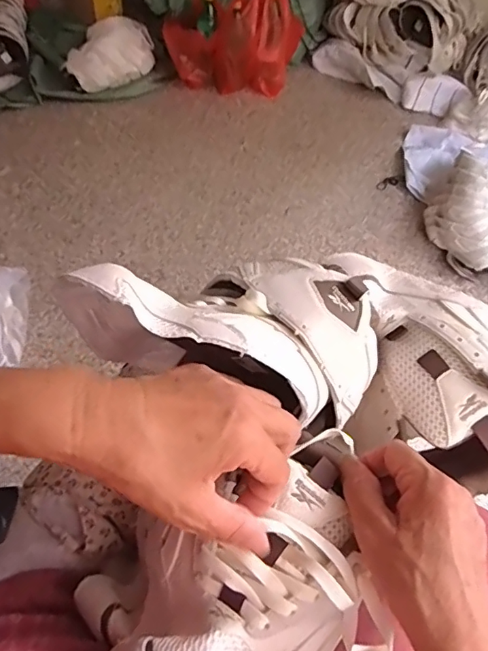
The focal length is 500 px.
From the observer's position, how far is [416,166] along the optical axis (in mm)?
1428

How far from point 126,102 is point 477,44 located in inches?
46.51

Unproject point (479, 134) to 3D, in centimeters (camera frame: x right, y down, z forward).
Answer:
(70.2, -56.6, 153.2)

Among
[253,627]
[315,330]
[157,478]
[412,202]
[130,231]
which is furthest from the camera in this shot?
[412,202]

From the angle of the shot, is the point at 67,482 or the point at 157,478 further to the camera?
the point at 67,482

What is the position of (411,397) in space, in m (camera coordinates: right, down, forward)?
(0.123, 0.053, 0.366)

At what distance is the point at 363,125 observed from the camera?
5.176 ft

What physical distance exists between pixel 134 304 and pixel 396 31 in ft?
5.828

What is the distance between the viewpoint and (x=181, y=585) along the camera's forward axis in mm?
303

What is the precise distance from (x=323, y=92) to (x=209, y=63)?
1.263 ft

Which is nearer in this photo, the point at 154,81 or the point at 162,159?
the point at 162,159

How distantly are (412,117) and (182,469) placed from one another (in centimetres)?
162.3

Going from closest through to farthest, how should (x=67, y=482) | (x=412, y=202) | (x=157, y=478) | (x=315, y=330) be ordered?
(x=157, y=478) < (x=315, y=330) < (x=67, y=482) < (x=412, y=202)

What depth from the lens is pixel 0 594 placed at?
35.8cm

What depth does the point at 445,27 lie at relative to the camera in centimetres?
162.2

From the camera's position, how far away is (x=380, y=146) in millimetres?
1505

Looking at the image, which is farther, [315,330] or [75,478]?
[75,478]

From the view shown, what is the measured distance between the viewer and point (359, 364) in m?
0.354

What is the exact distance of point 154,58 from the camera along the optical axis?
1658 mm

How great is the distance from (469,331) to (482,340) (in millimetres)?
11

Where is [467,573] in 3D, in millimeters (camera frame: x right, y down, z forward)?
(117, 130, 257)

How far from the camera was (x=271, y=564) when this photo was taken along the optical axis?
0.934 feet

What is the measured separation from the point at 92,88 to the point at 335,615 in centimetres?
159.5
